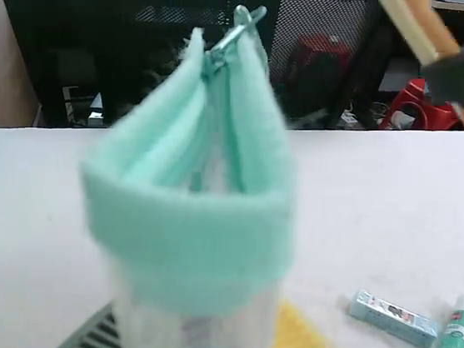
**How wide does the hand have to open to take the small teal box?**
21 mm.

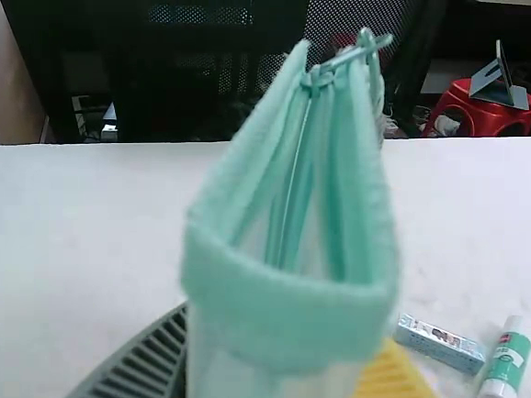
**How wide does the hand have to open to take the small blue box?**
20 mm.

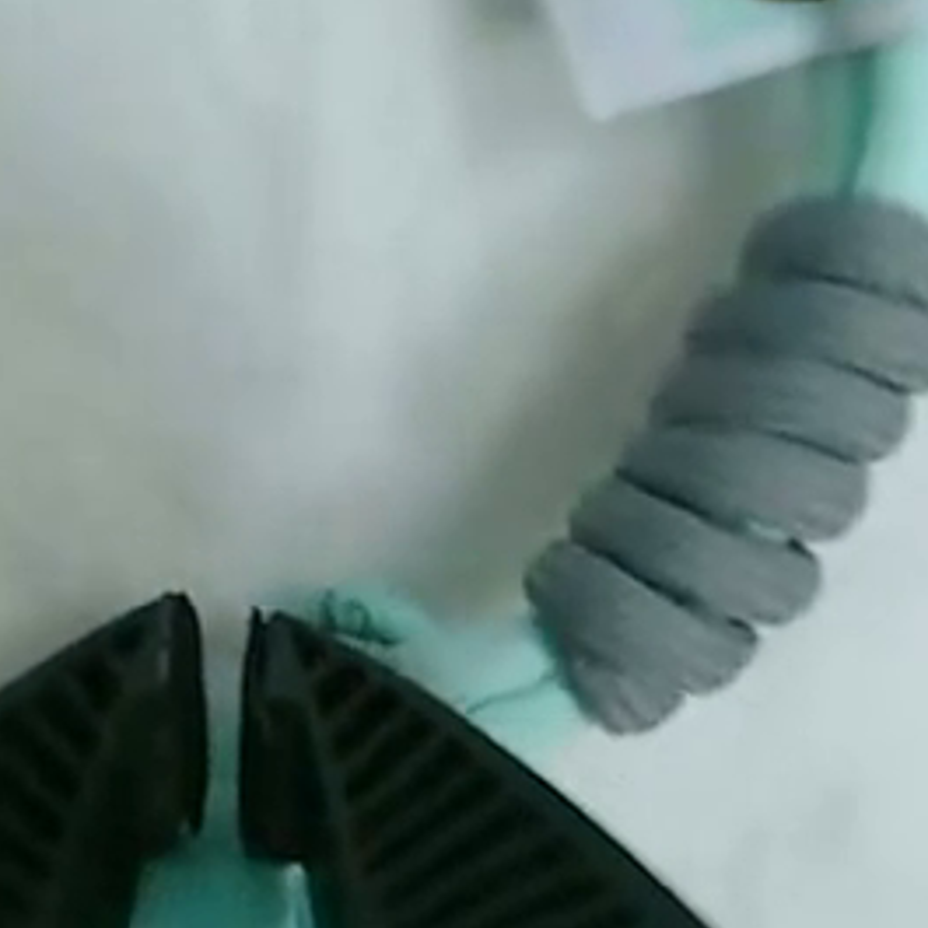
**How wide does the hand have to open to take the grey coil?**
17 mm.

